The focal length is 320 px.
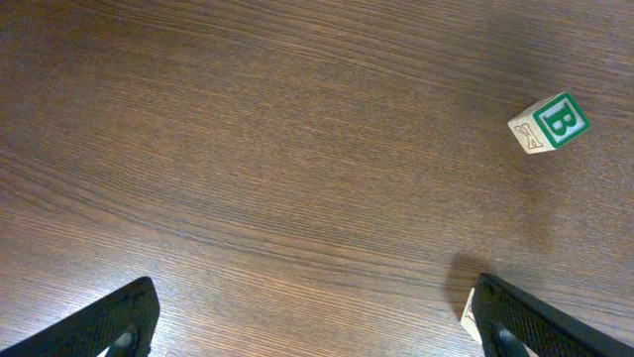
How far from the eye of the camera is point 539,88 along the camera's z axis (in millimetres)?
249

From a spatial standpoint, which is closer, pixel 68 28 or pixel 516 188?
pixel 516 188

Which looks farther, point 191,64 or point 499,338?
point 191,64

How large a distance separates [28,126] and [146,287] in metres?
0.277

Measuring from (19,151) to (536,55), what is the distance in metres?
0.430

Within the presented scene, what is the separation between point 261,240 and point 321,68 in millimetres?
145

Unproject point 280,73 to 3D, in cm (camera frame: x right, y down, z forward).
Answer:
(-3.0, -8.5, 26.0)

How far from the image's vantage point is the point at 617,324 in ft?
0.791

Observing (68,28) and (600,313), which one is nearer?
(600,313)

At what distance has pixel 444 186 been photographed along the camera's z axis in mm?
251

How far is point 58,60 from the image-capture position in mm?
270

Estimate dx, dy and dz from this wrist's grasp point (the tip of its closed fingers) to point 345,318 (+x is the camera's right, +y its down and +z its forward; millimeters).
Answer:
(22, 76, 156)

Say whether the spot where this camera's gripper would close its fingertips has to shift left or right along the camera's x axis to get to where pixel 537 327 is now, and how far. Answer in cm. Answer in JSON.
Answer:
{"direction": "right", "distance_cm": 4.9}

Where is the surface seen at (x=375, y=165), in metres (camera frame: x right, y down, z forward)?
(0.046, -0.011, 0.254)

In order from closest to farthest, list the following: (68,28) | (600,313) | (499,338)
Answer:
(499,338) < (600,313) < (68,28)

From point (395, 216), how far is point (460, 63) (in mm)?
131

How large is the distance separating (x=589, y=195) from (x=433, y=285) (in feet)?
0.454

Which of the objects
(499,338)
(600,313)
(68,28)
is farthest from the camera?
(68,28)

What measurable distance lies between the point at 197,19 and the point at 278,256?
0.205 metres

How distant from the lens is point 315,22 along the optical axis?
0.851 feet

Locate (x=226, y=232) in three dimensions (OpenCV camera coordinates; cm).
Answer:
(-7.3, 4.3, 25.8)

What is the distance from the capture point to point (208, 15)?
26.4 centimetres

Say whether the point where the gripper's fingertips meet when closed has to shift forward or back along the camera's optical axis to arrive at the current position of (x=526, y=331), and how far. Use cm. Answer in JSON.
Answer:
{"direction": "back", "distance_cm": 2.3}

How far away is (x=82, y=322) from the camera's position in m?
0.066

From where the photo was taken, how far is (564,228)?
245mm

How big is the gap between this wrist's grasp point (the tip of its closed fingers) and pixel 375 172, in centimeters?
17.0

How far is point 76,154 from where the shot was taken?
0.873ft
